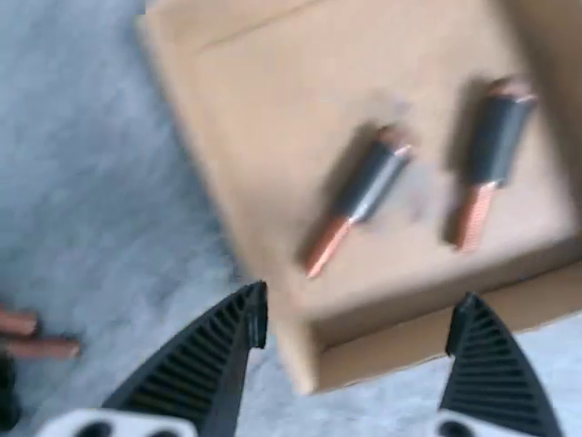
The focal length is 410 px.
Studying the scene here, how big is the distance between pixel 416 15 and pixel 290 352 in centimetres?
15.0

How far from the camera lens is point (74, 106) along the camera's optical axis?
187 mm

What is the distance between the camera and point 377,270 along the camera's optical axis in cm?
18.2

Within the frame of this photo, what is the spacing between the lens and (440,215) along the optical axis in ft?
0.591

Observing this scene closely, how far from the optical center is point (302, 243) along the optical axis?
18.2cm

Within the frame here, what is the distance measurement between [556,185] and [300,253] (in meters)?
0.115

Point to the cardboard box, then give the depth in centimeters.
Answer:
[382,350], 15.8 centimeters

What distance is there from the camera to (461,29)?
0.179 m

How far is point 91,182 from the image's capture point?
7.37 inches

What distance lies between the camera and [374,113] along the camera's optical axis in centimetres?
18.0

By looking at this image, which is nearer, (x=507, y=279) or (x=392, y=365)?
(x=392, y=365)

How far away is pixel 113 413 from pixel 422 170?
0.148 metres

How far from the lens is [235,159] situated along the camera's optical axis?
18.2 cm

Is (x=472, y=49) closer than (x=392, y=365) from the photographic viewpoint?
No

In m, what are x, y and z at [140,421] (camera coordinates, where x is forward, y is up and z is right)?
(0.072, -0.036, -0.028)

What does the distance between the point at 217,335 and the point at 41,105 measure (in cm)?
15.4

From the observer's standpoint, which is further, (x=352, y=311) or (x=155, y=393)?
(x=352, y=311)

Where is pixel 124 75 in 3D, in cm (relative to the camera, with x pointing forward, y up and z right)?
(18.6, 6.5, -8.0)
